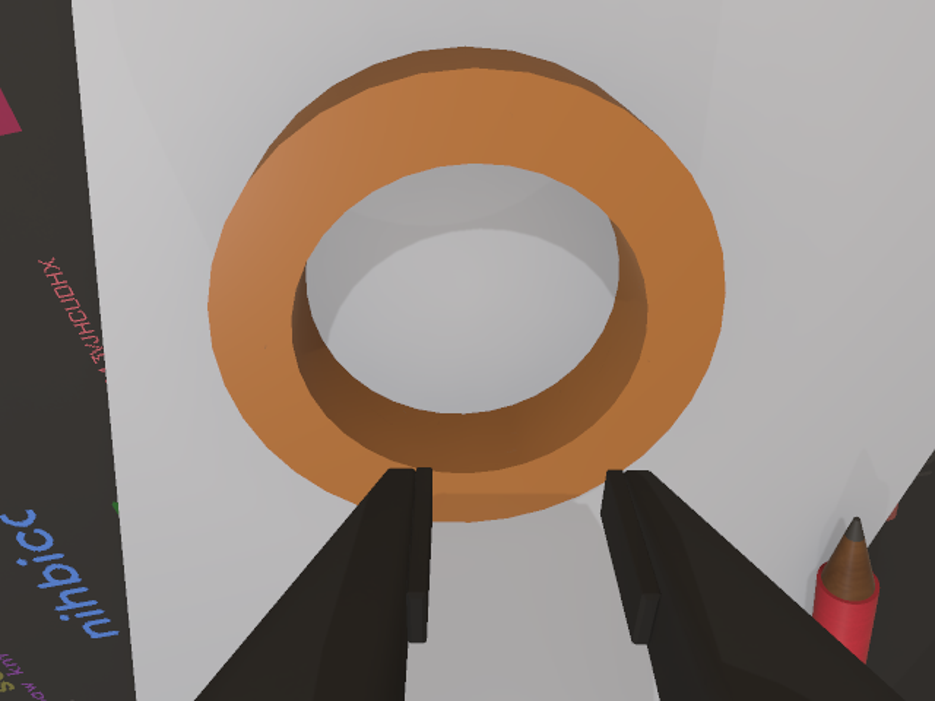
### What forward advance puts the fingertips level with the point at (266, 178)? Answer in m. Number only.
0.046

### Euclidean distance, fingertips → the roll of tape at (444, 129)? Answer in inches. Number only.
2.6

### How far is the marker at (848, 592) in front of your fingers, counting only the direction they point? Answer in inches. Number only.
2.7

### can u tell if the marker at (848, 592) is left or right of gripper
right

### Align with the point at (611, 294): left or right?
right

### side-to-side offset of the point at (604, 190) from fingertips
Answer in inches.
right: 0.8

